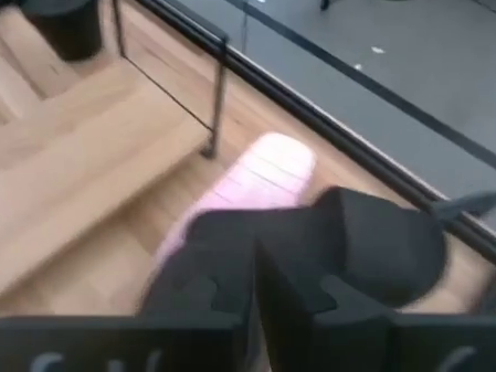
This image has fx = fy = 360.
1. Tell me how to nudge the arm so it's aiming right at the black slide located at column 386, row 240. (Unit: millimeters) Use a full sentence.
The alignment correction needed for the black slide located at column 386, row 240 in the gripper frame is 134 mm to the right and 109 mm down.
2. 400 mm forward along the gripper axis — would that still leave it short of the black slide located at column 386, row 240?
No.
